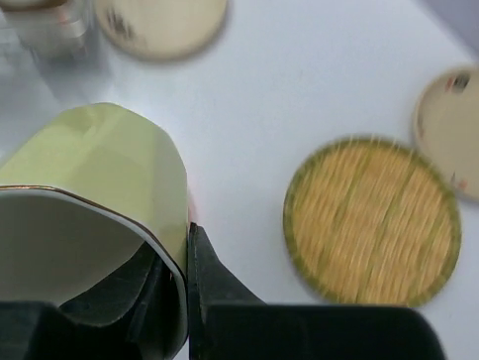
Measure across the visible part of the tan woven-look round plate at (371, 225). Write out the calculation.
Physical size ≈ 17.7 cm
Edges: (284, 217), (459, 225)
Size in pixels = √((459 - 284)² + (225 - 217)²) = 175 px
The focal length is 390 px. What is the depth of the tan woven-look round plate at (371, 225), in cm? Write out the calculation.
Distance = focal length × physical size / size in pixels = 390 × 17.7 / 175 = 39.4 cm
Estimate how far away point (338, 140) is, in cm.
40.1
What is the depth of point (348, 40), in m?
0.445
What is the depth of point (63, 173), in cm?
11.0
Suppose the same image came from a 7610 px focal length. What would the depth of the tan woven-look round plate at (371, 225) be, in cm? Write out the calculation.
Distance = focal length × physical size / size in pixels = 7610 × 17.7 / 175 = 769.7 cm
